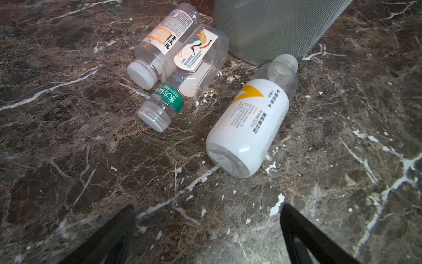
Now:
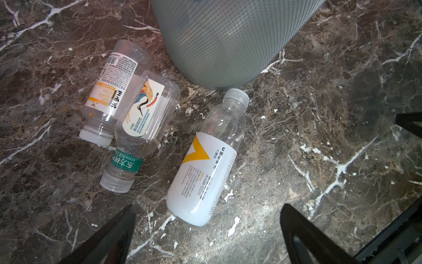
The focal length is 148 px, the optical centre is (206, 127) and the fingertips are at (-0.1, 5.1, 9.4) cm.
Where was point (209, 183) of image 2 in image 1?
[263, 119]
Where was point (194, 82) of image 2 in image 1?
[237, 56]
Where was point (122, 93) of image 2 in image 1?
[176, 39]
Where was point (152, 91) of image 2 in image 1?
[206, 37]
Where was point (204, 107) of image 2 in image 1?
[246, 78]
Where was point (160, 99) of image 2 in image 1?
[213, 45]
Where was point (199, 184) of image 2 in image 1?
[252, 117]
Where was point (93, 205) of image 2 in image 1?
[118, 148]
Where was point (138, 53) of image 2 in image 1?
[195, 15]
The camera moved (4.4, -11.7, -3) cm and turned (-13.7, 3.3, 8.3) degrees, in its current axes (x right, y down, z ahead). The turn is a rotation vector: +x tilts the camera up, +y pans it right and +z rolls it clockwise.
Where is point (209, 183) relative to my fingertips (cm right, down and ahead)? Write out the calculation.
Match in image 1: (263, 119)
Lens distortion: small
Corrected for the turn = (263, 119) rotated by (13.7, -3.3, -8.3) degrees = (252, 75)
Disparity in y = 75 - 183 = -108 px
Pixels from centre = 75 - 127 = -52 px
Depth = (focal length * move down - pixels from centre * move ahead) / disparity = (148 * (-11.7) - (-52) * (-3)) / (-108) = (-1731.6 - 156) / (-108) = -1887.6 / (-108) = 17.5 cm
Right of the camera: about 0.3 cm
Down from the camera: about 6.2 cm
Offset = (right, down, depth) - fingertips = (0.3, 6.2, 17.5) - (-0.1, 5.1, 9.4) = (0.4, 1.1, 8.1) cm
Would closing now pinch that exact spot? no
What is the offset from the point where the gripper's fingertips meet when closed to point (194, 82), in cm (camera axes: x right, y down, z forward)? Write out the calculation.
Match in image 1: (237, 56)
Lens distortion: small
Corrected for the turn = (237, 56) rotated by (13.7, -3.3, -8.3) degrees = (218, 3)
Disparity in y = 3 - 82 = -79 px
Pixels from centre = 3 - 127 = -124 px
Depth = (focal length * move down - pixels from centre * move ahead) / disparity = (148 * (-11.7) - (-124) * (-3)) / (-79) = (-1731.6 - 372) / (-79) = -2103.6 / (-79) = 26.6 cm
Right of the camera: about -2.2 cm
Down from the camera: about -7.6 cm
Offset = (right, down, depth) - fingertips = (-2.2, -7.6, 26.6) - (-0.1, 5.1, 9.4) = (-2.1, -12.7, 17.2) cm
Would closing now pinch that exact spot? no
